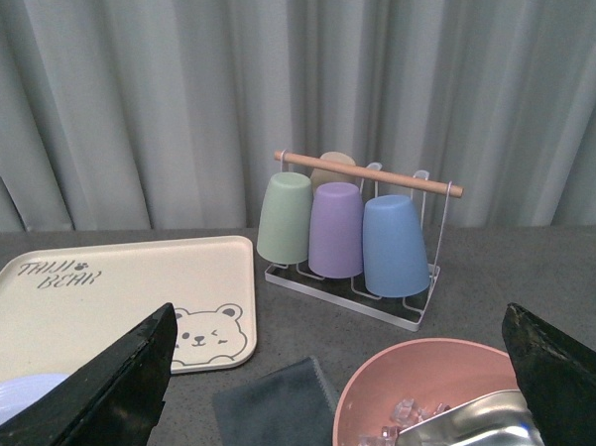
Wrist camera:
Quick sanity check: point (234, 233) more than 1400 mm out from the camera? Answer in JSON. Answer: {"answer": false}
how far apart the pink bowl at (418, 378) and point (23, 262)
(in millimeters) Answer in JSON. Answer: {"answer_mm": 608}
Is point (351, 46) in excess of 1100 mm from the lens? Answer in JSON. Answer: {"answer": false}
How far is the pink bowl at (418, 378) from where the picture was taken (millimeters)? Answer in JSON. Answer: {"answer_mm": 354}
Of the two, point (22, 308) and point (230, 439), which is closest to the camera? Answer in JSON. Answer: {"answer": "point (230, 439)"}
